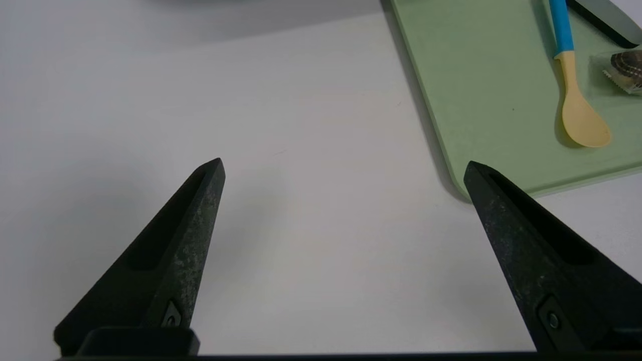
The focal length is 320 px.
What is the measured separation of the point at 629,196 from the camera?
299 millimetres

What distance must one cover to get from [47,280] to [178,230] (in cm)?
27.8

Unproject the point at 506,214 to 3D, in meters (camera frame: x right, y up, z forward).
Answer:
(0.055, -0.009, 0.094)

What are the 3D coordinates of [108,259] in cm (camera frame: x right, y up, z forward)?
(-18.3, -6.7, 27.6)

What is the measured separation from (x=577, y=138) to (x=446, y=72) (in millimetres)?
138

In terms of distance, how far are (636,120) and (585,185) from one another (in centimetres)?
9.1

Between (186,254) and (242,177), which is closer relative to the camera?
(186,254)

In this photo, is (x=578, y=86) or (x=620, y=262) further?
(x=578, y=86)

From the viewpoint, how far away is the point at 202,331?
264mm

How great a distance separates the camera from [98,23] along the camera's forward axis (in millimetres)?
334

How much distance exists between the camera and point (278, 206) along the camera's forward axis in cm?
29.0

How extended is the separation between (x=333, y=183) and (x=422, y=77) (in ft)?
0.45

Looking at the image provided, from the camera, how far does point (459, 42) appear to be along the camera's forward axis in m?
0.33

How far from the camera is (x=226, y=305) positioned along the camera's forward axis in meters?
0.27

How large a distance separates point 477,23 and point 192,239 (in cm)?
37.1

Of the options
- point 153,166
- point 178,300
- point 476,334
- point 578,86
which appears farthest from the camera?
point 578,86

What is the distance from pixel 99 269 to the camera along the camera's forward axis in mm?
273

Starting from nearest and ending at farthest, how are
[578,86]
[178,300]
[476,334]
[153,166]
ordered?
[178,300], [476,334], [153,166], [578,86]

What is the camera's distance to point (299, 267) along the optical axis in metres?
0.28

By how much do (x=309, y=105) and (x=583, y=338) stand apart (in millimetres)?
279

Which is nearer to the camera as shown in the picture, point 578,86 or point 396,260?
point 396,260

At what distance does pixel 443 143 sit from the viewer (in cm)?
29.9

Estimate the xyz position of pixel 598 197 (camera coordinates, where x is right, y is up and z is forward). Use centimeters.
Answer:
(25.9, -1.4, 29.8)
